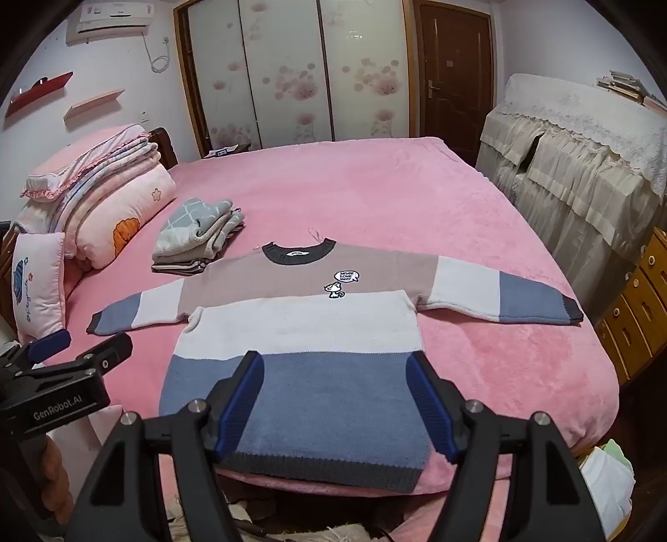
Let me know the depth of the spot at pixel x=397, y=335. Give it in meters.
0.373
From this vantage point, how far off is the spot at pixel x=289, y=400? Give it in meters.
0.316
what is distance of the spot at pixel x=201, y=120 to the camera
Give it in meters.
1.778
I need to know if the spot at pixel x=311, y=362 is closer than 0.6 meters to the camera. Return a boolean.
True
